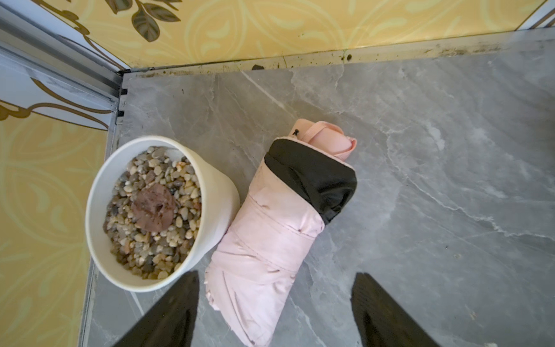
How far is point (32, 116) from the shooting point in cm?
22.6

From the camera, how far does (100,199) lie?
15.0cm

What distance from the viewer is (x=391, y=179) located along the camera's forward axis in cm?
18.8

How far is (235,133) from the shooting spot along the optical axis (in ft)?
0.73

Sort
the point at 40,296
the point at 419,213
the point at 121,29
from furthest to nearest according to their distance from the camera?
the point at 40,296 > the point at 121,29 > the point at 419,213

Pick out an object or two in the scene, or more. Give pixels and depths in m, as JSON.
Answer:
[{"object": "pot", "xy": [221, 190], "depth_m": 0.156}, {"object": "table", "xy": [444, 144], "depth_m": 0.183}, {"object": "umbrella", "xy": [272, 230], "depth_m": 0.152}]

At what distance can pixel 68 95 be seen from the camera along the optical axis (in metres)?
0.26

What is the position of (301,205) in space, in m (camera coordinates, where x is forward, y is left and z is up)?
(0.150, -0.016, -0.020)

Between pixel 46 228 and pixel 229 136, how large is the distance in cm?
24.0

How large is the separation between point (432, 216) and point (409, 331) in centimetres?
14.5

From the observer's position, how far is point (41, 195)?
238 millimetres

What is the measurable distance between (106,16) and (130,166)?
5.99 inches

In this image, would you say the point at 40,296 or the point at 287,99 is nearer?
the point at 287,99

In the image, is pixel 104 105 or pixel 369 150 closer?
pixel 369 150

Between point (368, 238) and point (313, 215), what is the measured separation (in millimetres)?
67

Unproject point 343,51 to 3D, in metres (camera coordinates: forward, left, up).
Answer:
(0.223, -0.070, 0.122)

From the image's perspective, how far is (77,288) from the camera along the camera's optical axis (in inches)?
10.96

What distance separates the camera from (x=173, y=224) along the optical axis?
0.14 meters
